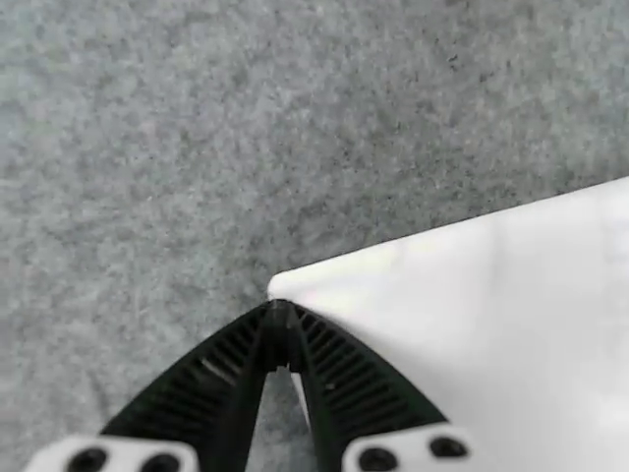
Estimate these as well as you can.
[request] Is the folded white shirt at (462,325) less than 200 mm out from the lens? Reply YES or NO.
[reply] YES.
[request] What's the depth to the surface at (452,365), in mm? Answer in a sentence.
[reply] The camera sees the surface at (452,365) at a depth of 124 mm.
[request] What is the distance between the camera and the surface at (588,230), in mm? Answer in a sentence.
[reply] In camera coordinates, the surface at (588,230) has a depth of 126 mm.
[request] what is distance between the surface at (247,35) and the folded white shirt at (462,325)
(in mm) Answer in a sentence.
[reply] The 3D distance between the surface at (247,35) and the folded white shirt at (462,325) comes to 99 mm.
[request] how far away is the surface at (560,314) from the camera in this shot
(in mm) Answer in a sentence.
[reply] In camera coordinates, the surface at (560,314) has a depth of 125 mm.
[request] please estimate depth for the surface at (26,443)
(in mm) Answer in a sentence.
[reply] The surface at (26,443) has a depth from the camera of 121 mm.
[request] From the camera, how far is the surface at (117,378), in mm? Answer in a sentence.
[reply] Relative to the camera, the surface at (117,378) sits at a depth of 122 mm.
